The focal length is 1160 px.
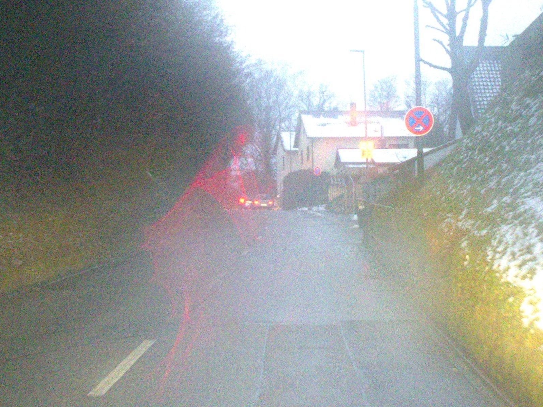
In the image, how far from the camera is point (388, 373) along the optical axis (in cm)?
989

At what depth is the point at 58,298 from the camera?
1707 cm

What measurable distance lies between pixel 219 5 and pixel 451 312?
18121 millimetres

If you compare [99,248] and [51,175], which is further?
[51,175]

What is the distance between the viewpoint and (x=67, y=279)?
69.7 feet

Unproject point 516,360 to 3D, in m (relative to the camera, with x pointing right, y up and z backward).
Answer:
(1.79, -1.14, -8.49)

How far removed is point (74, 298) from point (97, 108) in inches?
532

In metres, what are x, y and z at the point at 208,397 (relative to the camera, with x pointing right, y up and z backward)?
(-0.46, -1.40, -8.48)

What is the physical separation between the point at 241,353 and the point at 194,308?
3.85 meters

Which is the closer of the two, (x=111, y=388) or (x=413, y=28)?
(x=111, y=388)

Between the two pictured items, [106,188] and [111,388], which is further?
[106,188]

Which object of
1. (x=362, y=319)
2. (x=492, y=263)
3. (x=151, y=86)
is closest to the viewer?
(x=492, y=263)

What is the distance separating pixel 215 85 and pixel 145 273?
12434 mm

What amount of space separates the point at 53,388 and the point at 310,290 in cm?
878

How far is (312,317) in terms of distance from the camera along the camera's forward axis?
14137 mm

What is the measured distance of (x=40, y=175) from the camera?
26.2 meters

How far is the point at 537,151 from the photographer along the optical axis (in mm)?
13402

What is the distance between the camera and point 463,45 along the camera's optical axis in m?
27.4

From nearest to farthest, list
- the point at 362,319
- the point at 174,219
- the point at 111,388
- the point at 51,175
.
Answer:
the point at 111,388 < the point at 362,319 < the point at 51,175 < the point at 174,219

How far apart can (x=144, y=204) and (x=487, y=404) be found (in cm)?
2636

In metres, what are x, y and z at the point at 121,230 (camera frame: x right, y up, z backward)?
(-3.71, -0.66, -28.85)

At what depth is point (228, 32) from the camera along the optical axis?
1151 inches

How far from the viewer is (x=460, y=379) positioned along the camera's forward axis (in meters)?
9.60
